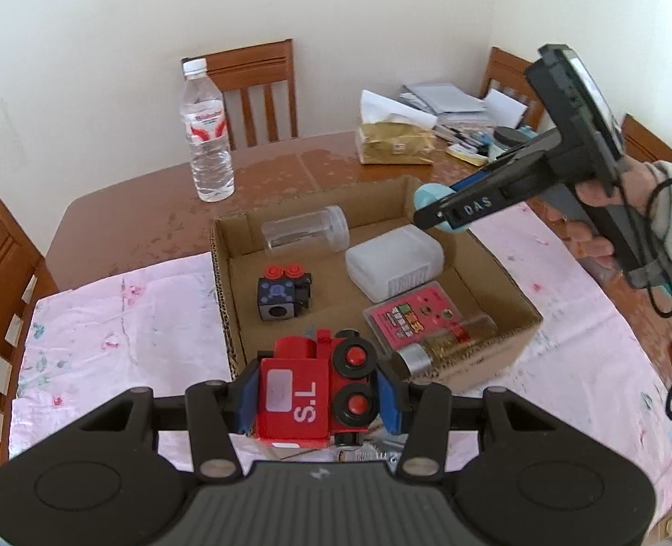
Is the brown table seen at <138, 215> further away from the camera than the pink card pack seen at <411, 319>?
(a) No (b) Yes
b
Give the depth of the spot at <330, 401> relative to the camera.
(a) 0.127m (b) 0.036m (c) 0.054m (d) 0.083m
a
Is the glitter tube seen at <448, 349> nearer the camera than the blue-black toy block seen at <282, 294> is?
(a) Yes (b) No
a
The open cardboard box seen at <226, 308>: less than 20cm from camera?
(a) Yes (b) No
b
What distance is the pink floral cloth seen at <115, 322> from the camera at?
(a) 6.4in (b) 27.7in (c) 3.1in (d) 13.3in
d
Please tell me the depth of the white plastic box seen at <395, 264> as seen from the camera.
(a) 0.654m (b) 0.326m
b
